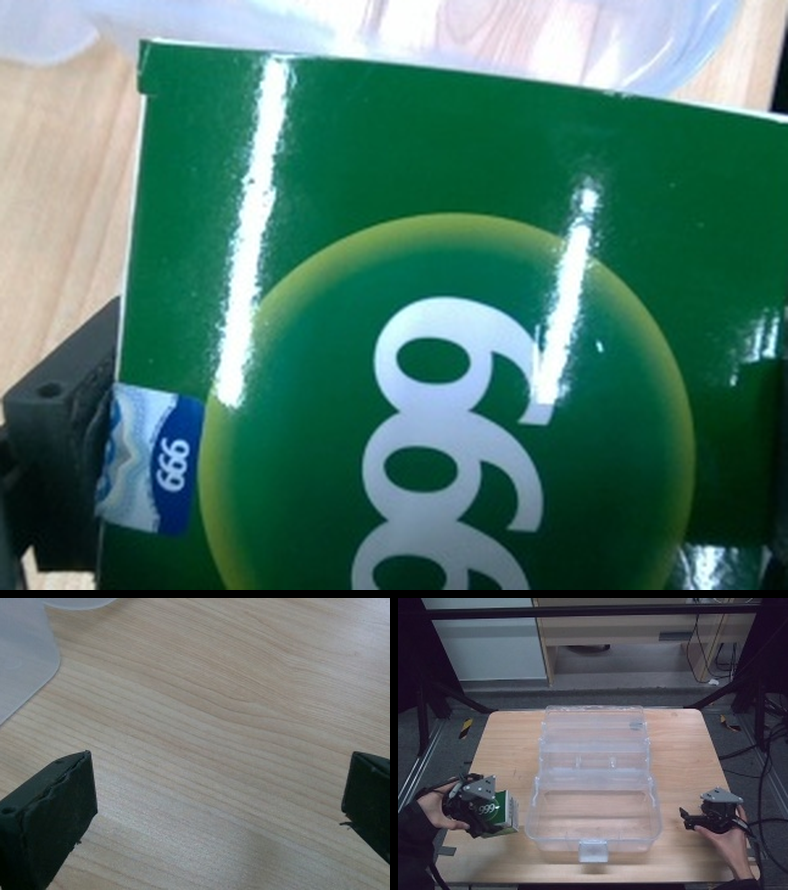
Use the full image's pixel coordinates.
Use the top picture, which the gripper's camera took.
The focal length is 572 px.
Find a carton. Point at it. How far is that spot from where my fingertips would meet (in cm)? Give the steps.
Where the fingertips would meet: pixel (406, 313), depth ~ 11.4 cm
Carton: pixel (458, 248), depth ~ 6.7 cm
Ahead = object depth - fingertip depth = 6.7 - 11.4 = -4.7 cm
Right of the fingertips ~ 0.2 cm
Down from the fingertips ~ -1.1 cm
Distance = sqrt(ahead**2 + right**2 + down**2) = sqrt((-4.7)**2 + 0.2**2 + (-1.1)**2) = 4.8 cm
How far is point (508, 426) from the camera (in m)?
0.067
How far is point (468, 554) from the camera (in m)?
0.068
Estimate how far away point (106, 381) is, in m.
0.071
